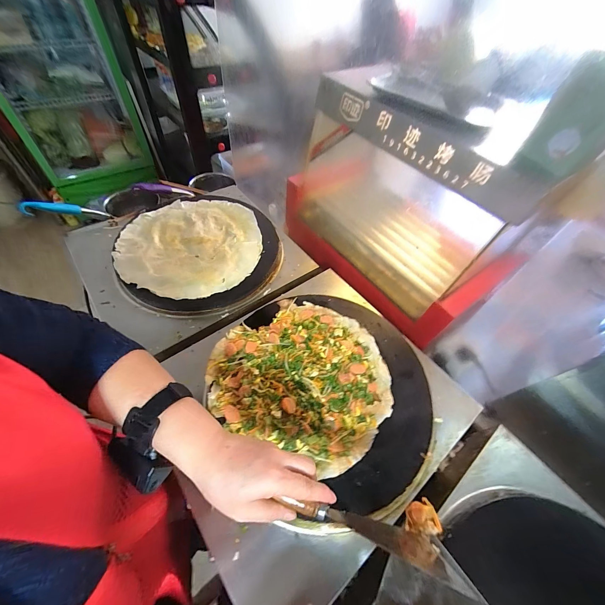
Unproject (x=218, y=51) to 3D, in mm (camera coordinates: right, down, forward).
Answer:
(-340, -1017, 1092)

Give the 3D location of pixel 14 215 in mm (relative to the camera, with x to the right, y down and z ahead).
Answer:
(-1715, -516, 1603)

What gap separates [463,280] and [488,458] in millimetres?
350

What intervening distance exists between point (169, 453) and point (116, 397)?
7.9cm

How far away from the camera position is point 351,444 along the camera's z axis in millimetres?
428

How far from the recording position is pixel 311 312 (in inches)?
22.44

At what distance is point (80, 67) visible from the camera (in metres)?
1.266

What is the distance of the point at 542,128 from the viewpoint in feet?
1.260

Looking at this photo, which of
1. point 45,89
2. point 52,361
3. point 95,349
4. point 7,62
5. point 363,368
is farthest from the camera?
point 45,89

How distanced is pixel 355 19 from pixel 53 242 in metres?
2.351

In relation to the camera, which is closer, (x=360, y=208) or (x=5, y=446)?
(x=5, y=446)

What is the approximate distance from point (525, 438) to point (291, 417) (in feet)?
1.508

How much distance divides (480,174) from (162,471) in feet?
1.955

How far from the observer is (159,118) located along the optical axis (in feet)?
5.023

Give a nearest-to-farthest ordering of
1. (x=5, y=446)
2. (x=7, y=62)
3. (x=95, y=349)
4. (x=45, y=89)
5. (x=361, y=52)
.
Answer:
(x=5, y=446)
(x=95, y=349)
(x=7, y=62)
(x=45, y=89)
(x=361, y=52)

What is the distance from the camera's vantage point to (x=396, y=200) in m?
0.870

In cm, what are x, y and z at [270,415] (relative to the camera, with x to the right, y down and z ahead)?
(-5.3, 18.5, 43.9)

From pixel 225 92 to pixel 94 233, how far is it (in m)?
1.053

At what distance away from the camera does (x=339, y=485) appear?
1.291ft

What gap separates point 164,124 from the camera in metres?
1.544

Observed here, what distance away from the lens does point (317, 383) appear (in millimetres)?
475

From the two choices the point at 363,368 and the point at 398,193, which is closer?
the point at 363,368

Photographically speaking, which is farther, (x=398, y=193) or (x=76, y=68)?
(x=76, y=68)
